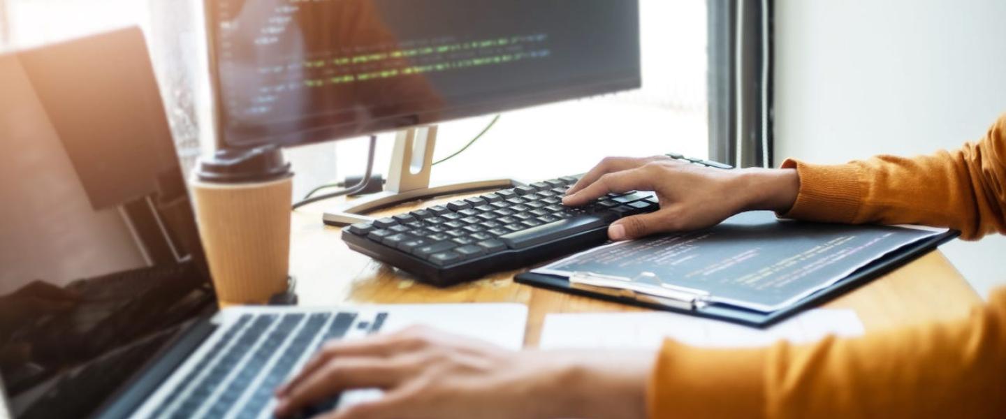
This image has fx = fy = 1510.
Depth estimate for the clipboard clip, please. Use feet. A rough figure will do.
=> 4 feet
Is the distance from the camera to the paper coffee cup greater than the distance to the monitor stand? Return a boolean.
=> False
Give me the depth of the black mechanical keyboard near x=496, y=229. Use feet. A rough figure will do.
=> 4 feet
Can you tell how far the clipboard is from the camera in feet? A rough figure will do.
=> 4 feet
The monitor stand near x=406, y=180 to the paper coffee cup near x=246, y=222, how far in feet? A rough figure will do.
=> 1 foot
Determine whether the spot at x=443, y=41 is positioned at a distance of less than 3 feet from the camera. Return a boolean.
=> False
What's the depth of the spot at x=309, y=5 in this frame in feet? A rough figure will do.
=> 4 feet
